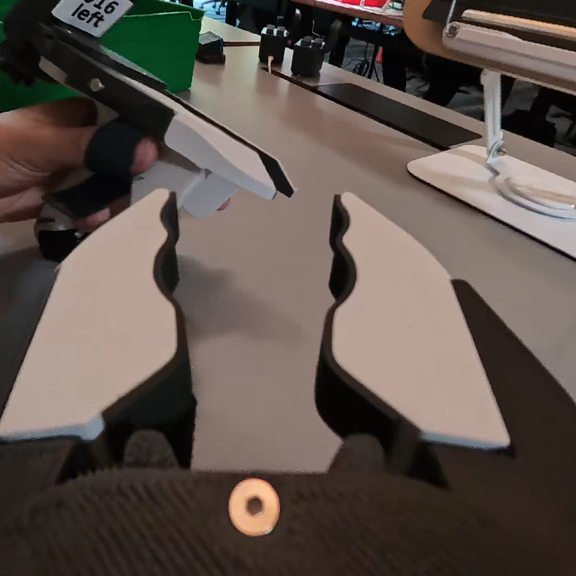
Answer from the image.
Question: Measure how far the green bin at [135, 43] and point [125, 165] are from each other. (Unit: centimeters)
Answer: 33.4

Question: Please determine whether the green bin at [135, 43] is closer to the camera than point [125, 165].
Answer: No.

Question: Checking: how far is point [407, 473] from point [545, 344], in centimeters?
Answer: 24.4

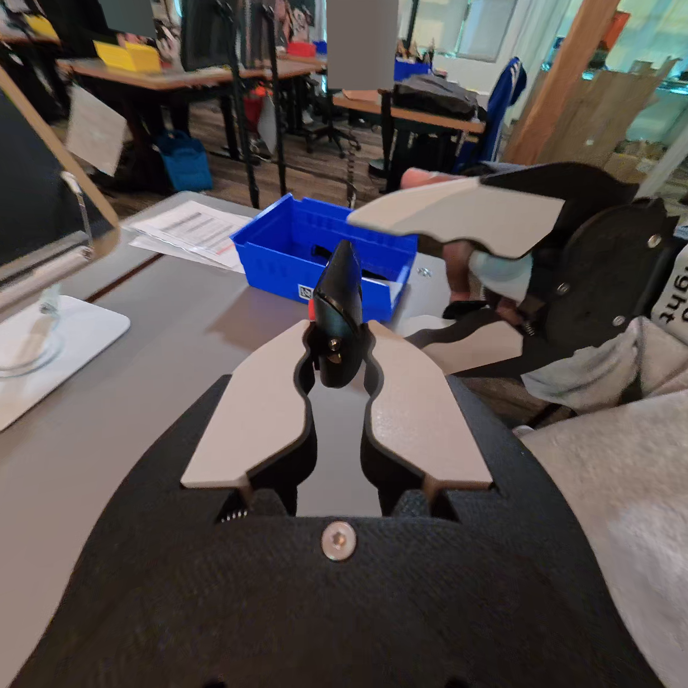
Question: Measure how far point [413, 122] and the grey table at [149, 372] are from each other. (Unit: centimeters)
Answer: 166.2

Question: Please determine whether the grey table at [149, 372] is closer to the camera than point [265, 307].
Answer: Yes.

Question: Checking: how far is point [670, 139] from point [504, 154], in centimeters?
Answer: 187.5

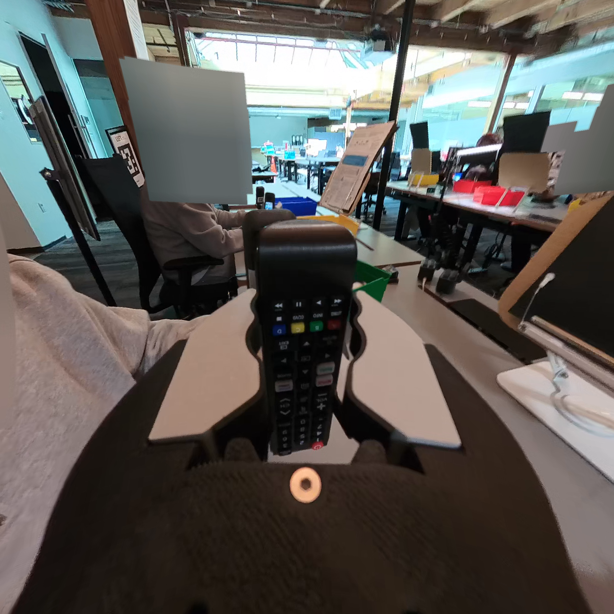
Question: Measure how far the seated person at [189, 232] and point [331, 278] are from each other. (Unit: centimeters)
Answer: 106.9

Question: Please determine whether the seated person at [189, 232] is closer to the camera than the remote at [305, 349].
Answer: No.

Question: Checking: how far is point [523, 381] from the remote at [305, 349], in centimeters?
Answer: 57.9

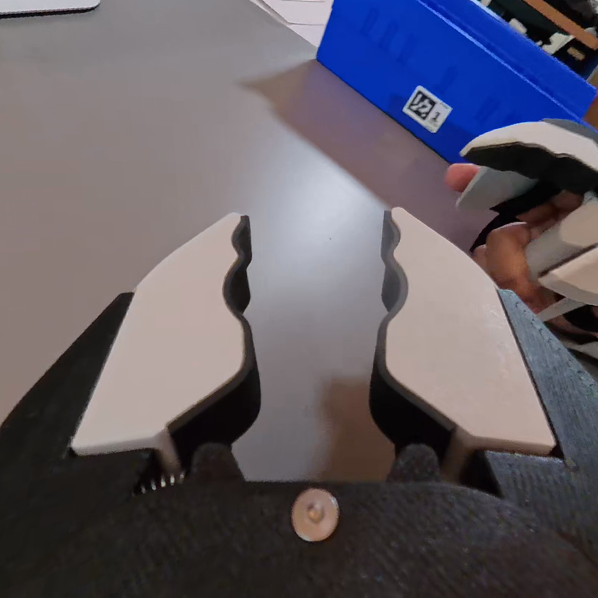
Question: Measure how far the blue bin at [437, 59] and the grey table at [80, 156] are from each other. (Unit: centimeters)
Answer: 30.4

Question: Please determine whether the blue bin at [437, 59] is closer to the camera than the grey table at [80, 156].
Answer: No.

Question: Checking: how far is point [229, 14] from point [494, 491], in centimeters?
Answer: 45.7

